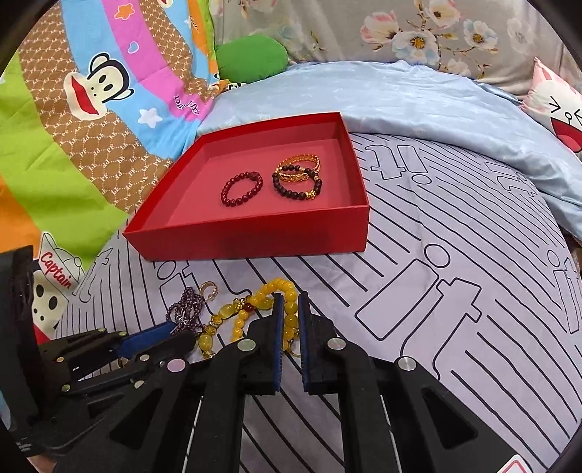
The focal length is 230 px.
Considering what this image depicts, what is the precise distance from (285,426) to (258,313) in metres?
0.09

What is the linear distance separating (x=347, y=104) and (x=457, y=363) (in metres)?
0.43

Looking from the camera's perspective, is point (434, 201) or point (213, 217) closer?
point (434, 201)

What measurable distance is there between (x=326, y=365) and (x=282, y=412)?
3.21 inches

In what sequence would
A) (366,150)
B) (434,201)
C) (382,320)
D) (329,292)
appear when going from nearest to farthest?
(382,320) → (329,292) → (434,201) → (366,150)

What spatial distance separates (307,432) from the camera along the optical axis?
10.1cm

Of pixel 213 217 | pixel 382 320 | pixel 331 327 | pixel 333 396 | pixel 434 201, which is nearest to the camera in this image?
pixel 331 327

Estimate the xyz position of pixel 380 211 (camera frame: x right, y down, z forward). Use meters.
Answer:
(0.090, -0.025, 0.215)

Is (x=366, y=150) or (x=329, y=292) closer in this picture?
(x=329, y=292)

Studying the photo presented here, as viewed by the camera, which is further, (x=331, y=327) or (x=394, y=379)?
(x=331, y=327)

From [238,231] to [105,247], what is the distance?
272mm

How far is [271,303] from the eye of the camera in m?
0.16

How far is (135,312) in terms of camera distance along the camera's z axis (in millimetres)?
185

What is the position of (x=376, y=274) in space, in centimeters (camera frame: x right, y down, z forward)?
(6.7, 3.0, 16.9)

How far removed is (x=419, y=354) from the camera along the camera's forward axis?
12.0 cm

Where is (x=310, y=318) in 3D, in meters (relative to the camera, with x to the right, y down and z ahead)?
(0.009, 0.036, 0.094)

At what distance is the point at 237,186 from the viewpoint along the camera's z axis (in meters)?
0.29

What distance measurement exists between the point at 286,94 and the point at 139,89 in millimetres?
383

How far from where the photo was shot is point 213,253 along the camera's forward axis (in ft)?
0.67

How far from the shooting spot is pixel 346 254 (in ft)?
0.62

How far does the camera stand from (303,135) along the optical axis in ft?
1.13

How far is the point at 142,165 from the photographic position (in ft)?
1.28

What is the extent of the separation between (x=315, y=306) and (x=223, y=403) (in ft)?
0.39
